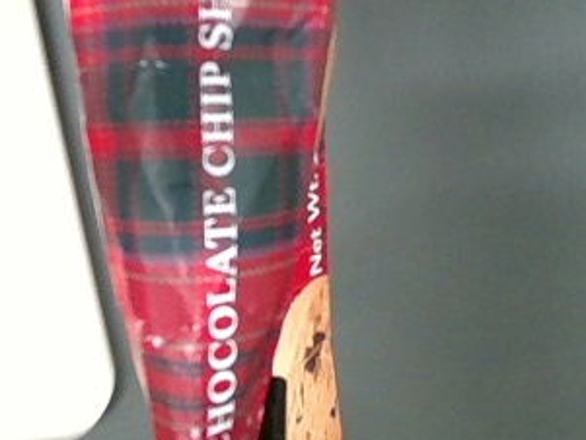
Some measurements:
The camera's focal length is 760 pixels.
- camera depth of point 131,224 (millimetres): 83
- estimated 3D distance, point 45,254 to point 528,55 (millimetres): 264
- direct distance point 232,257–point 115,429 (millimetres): 364
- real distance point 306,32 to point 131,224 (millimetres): 29
